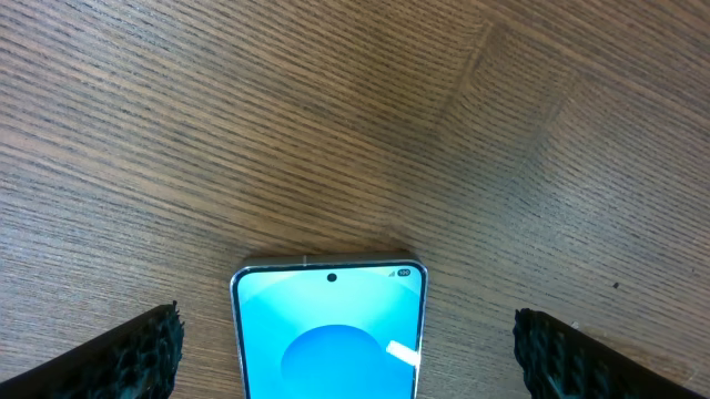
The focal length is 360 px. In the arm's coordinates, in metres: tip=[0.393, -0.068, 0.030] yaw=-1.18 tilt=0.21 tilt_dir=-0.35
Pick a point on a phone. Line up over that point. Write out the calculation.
Phone: pixel (328, 308)
Spot straight below the gripper: (339, 268)
Error right in the image: about -0.005 m
Error up in the image: about -0.016 m
Image right, in the arm's axes = (cos(yaw), sin(yaw)) = (cos(-1.18), sin(-1.18)) = (0.381, -0.925)
Image up, in the arm's axes = (-sin(yaw), cos(yaw)) = (0.925, 0.381)
Move = error right * image right + error up * image up = -0.005 * (0.381, -0.925) + (-0.016) * (0.925, 0.381) = (-0.017, -0.001) m
Target = tip + move = (0.393, -0.068) + (-0.017, -0.001) = (0.376, -0.069) m
Distance to move = sqrt((-0.017)^2 + (-0.001)^2) = 0.017 m
Lined up to begin with (within 0.02 m)? 0.017 < 0.02, so yes
